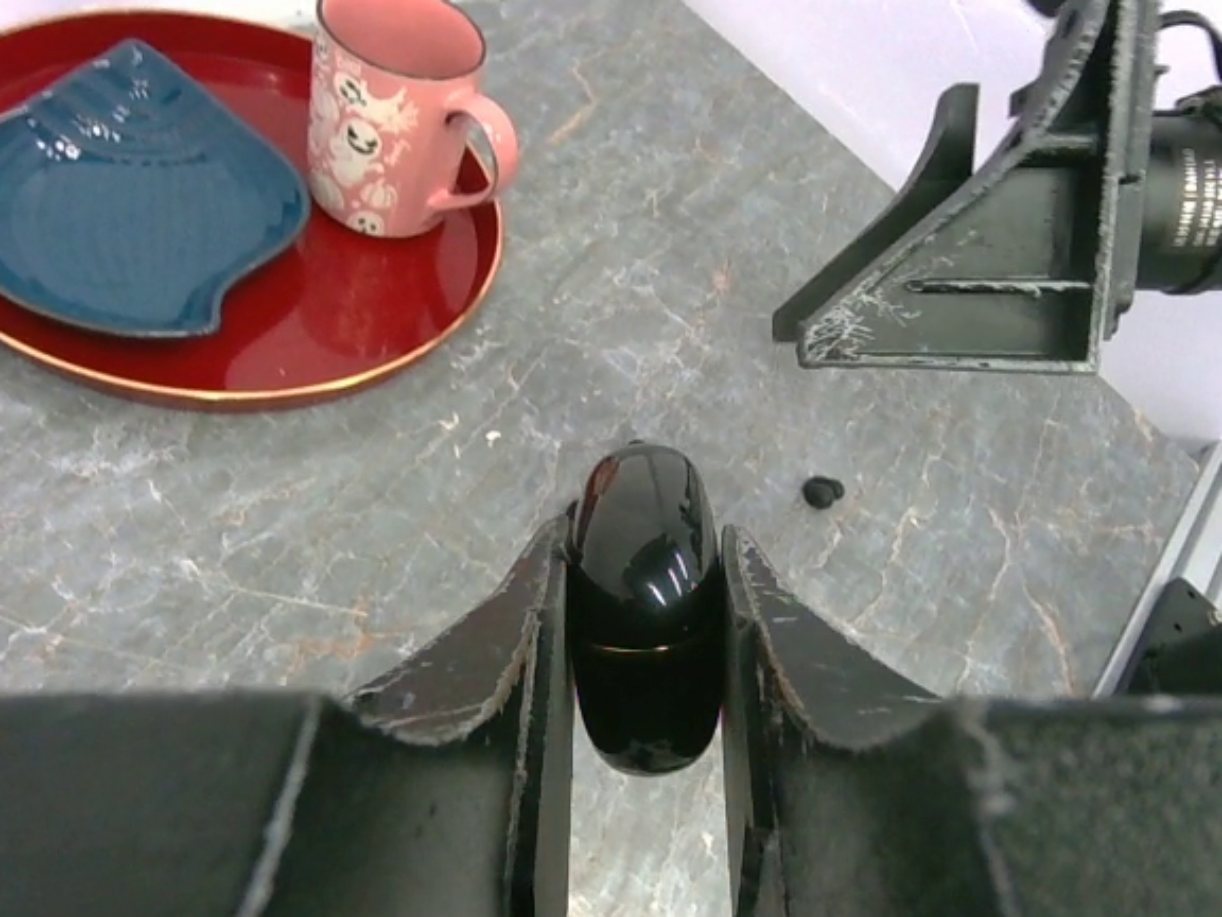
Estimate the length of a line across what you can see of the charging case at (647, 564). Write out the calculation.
Real span ≈ 5.2 cm
Edges: (647, 444), (647, 775)
Span in pixels = 775 - 444 = 331 px
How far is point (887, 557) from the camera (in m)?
0.519
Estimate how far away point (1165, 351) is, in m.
0.725
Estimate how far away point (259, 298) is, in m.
0.447
